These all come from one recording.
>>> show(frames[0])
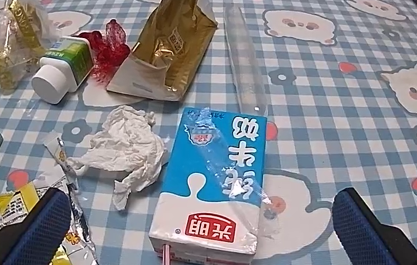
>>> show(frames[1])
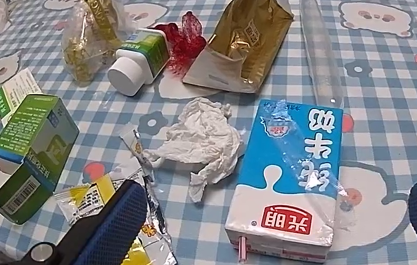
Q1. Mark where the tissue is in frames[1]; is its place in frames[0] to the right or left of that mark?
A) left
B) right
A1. A

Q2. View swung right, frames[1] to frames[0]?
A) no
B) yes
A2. B

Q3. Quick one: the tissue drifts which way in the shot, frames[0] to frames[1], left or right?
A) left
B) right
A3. B

